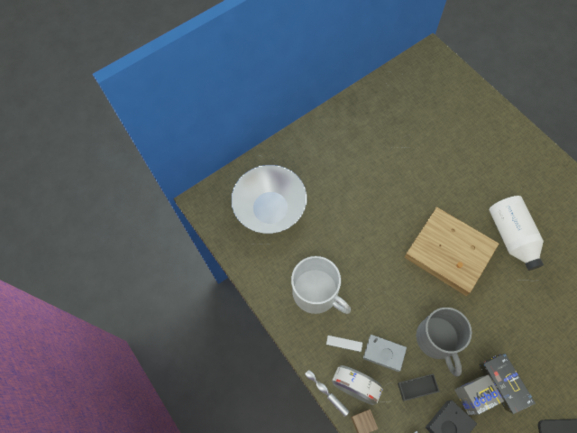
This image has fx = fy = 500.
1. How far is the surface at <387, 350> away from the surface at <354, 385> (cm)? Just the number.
12
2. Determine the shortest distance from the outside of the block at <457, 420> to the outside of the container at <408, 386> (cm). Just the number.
2
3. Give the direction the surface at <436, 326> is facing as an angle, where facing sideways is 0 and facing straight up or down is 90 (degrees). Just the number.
90
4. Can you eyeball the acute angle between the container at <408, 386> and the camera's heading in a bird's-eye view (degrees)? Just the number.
80
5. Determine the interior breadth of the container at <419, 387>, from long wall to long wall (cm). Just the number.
3
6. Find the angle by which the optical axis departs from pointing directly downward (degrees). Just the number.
23
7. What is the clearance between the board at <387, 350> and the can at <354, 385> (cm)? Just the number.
3
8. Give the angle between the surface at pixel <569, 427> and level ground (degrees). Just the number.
0
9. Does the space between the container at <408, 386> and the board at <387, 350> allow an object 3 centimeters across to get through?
Nope
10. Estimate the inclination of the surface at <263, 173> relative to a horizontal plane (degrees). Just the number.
53
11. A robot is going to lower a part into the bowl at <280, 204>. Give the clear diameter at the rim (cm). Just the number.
15
